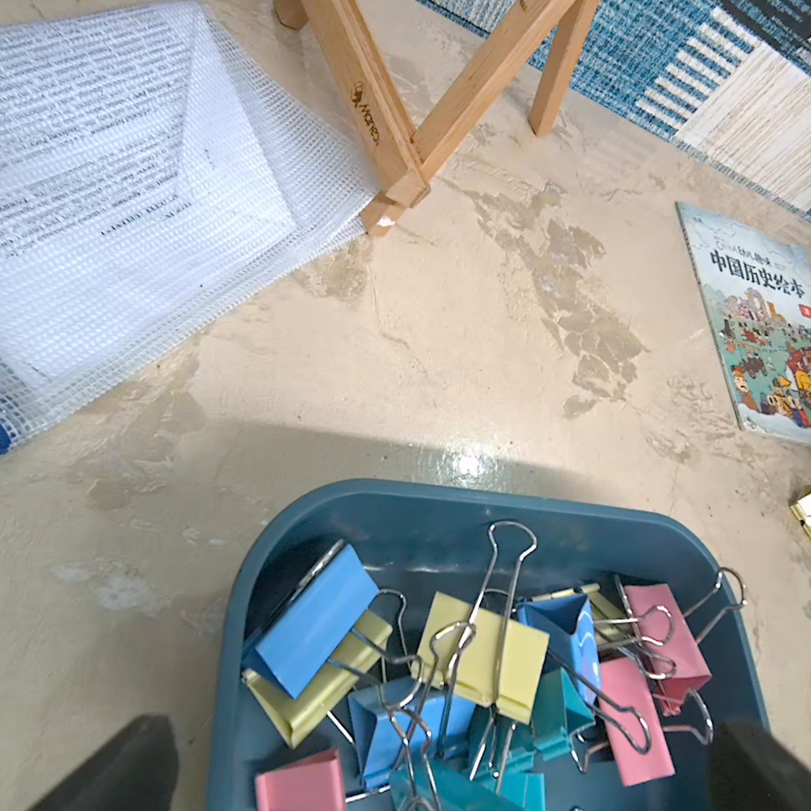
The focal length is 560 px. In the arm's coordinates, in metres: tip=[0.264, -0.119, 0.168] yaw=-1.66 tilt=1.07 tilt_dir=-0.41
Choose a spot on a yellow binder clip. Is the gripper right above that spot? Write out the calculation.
Yellow binder clip: pixel (293, 716)
Spot straight below the gripper: (251, 752)
Gap right in the picture: about 0.007 m
Gap up in the picture: about 0.010 m
Picture right, in the arm's axes = (cos(yaw), sin(yaw)) = (cos(-1.66), sin(-1.66)) = (-0.089, -0.996)
Picture up, in the arm's axes = (-sin(yaw), cos(yaw)) = (0.996, -0.089)
Move = gap right * picture right + gap up * picture up = 0.007 * (-0.089, -0.996) + 0.010 * (0.996, -0.089) = (0.009, -0.008) m
New position = tip + move = (0.264, -0.119) + (0.009, -0.008) = (0.273, -0.127) m
Distance to move = sqrt(0.009^2 + (-0.008)^2) = 0.012 m
Lined up (within 0.02 m)? 0.012 < 0.02, so yes
